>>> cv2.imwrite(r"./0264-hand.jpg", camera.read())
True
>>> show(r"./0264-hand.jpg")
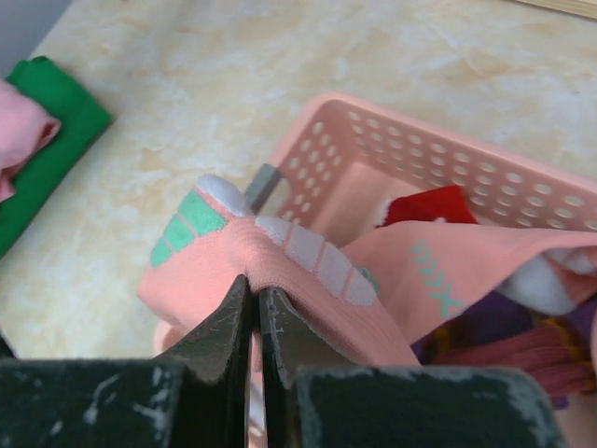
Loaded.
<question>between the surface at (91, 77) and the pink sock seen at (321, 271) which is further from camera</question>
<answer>The surface at (91, 77)</answer>
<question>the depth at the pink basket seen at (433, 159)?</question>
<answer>About 10 inches</answer>
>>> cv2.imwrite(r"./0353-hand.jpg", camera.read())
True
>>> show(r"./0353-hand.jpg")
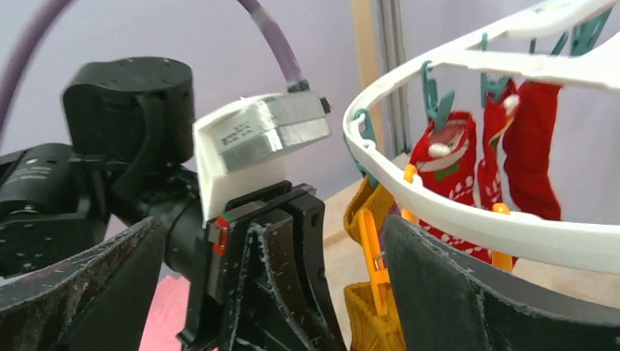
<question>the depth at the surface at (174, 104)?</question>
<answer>About 9 inches</answer>
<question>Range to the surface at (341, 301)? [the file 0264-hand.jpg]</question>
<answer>About 6 inches</answer>
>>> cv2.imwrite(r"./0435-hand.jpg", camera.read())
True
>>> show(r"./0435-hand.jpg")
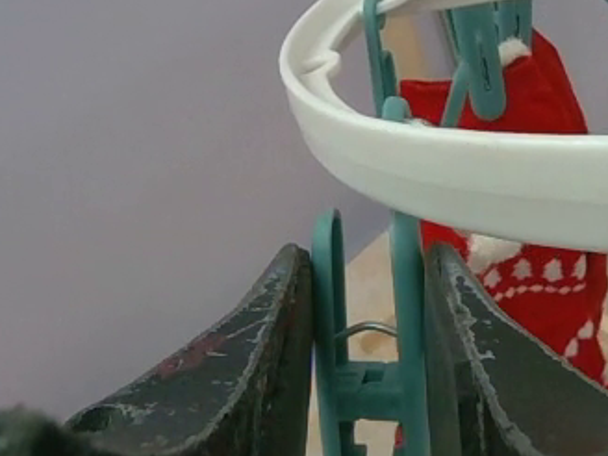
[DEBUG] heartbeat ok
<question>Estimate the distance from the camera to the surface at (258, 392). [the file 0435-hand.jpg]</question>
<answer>About 3 inches</answer>
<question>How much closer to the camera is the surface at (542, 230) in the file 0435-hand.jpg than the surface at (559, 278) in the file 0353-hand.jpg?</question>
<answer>19 inches</answer>
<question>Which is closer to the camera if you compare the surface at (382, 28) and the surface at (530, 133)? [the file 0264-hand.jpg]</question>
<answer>The surface at (530, 133)</answer>
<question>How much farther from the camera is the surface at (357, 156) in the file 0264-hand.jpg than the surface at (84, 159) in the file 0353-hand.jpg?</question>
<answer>4 inches</answer>
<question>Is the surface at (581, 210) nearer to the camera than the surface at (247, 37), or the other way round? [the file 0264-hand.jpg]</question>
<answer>The surface at (581, 210)</answer>
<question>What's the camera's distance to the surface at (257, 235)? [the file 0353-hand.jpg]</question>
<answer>About 7 inches</answer>
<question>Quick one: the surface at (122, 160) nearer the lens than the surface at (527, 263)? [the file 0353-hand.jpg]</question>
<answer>Yes</answer>
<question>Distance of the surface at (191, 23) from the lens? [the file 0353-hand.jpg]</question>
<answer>About 24 inches</answer>
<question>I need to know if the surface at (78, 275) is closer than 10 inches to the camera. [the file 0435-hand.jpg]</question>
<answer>No</answer>
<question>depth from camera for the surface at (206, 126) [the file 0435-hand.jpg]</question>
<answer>About 30 inches</answer>
